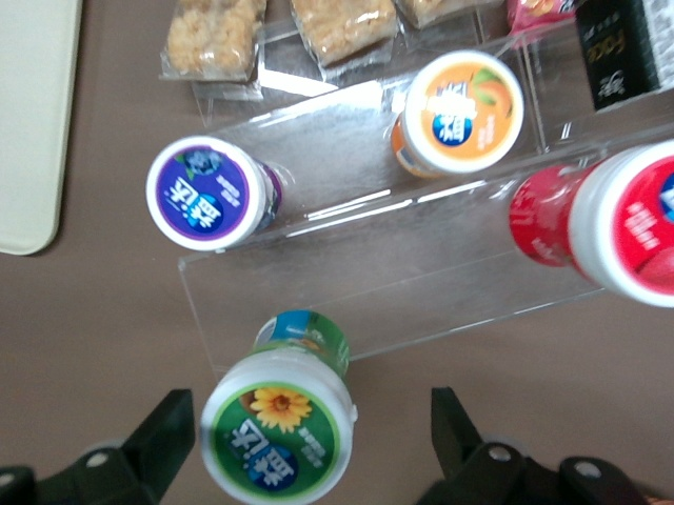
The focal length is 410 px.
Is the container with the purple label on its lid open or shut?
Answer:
It is shut, with its lid on.
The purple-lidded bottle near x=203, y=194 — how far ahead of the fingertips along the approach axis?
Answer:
4.7 centimeters.
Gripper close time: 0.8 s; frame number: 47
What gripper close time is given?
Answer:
The gripper close time is 0.8 s.
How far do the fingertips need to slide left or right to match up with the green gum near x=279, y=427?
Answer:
Left: 1.1 centimeters.
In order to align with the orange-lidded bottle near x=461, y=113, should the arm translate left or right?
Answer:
Right.
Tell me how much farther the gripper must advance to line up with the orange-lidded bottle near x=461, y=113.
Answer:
4.5 centimeters.
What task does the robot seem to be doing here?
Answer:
It seems to be picking up or sorting small containers around a clear plastic tray.
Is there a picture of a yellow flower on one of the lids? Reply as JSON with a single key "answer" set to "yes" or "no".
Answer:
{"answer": "yes"}
